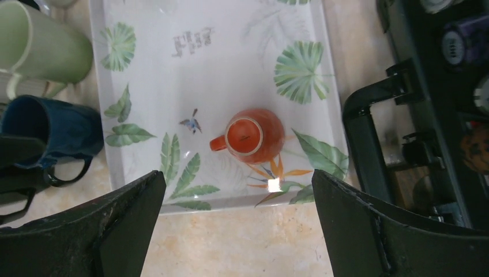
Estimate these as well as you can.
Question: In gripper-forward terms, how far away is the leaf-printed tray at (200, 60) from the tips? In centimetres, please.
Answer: 20.0 centimetres

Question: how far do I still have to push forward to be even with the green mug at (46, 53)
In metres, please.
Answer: 0.204 metres

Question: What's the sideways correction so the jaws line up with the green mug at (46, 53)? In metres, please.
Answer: left: 0.245 metres

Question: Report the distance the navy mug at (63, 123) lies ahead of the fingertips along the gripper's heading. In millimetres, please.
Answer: 132 millimetres

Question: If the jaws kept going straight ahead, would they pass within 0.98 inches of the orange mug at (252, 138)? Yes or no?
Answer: no

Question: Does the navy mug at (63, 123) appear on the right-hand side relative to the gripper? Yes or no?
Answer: no

